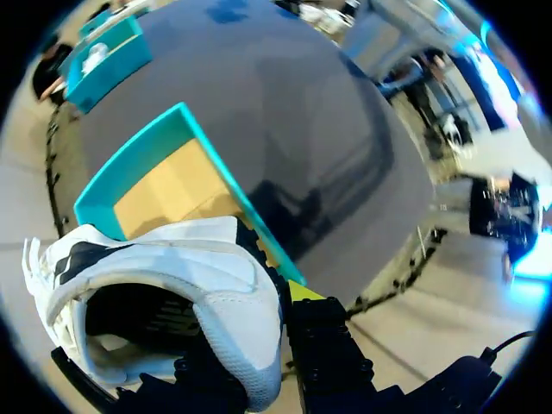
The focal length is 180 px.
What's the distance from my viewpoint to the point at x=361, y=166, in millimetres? 459 mm.
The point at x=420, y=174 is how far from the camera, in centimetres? 51.6 cm.
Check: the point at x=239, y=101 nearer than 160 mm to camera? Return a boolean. False
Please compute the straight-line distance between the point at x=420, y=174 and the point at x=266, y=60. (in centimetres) 66.7 cm.
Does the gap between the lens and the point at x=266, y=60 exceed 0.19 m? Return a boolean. True
